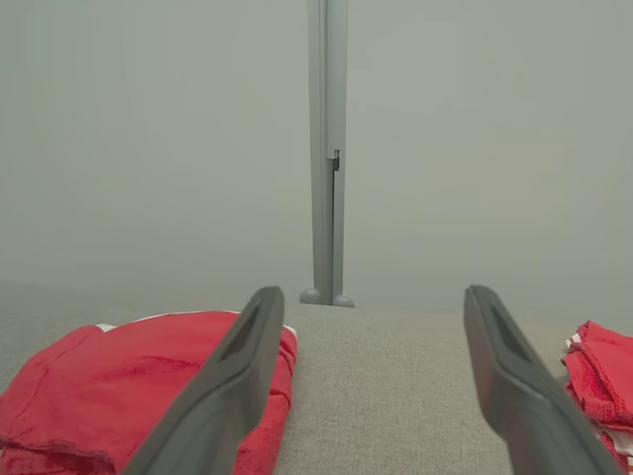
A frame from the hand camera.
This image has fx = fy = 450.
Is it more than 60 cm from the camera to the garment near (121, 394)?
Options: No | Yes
No

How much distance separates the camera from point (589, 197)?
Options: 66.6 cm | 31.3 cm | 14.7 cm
66.6 cm

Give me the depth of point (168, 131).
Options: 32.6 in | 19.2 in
32.6 in

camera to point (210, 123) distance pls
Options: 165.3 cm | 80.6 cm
80.6 cm

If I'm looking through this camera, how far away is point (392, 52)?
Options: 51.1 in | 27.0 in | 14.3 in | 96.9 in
27.0 in

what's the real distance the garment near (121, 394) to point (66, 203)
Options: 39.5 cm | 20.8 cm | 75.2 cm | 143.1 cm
75.2 cm

